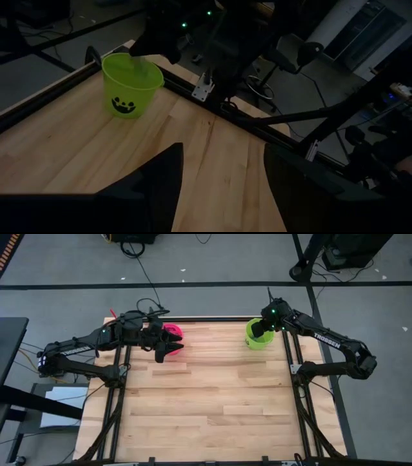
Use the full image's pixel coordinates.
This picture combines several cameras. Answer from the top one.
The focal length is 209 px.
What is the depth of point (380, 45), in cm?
504.9
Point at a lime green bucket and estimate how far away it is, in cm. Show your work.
Position in the image: (127, 87)
Edge pixels: (104, 86), (163, 86)
Size in pixels = 163 − 104 = 59 px
True size ≈ 13.6 cm
Distance = focal length × true size / size in pixels = 209 × 13.6 / 59 = 48.2 cm
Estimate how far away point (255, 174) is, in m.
0.631
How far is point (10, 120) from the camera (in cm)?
40.9
